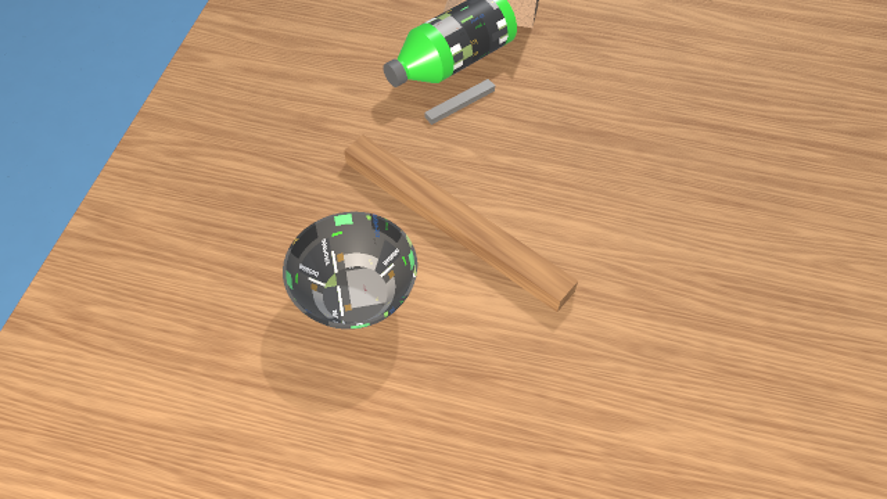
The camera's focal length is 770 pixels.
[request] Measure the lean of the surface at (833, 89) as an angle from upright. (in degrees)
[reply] 90
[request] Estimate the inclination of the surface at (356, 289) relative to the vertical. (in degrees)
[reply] 90
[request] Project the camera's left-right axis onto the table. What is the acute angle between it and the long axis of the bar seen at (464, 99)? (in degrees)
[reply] 36
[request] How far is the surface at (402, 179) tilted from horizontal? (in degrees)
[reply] 1
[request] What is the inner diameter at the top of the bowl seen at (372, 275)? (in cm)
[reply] 12
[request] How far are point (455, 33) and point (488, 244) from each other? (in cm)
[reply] 27
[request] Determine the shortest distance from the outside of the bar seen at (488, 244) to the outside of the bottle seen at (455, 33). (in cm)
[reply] 8
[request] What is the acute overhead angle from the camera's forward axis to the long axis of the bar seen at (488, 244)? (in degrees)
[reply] 51
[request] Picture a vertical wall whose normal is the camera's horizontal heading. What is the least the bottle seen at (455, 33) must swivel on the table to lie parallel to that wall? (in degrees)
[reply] 39
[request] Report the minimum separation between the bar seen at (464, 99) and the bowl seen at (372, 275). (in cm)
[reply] 19
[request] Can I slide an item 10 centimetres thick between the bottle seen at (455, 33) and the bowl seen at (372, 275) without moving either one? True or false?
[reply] true
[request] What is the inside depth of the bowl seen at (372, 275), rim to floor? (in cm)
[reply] 5
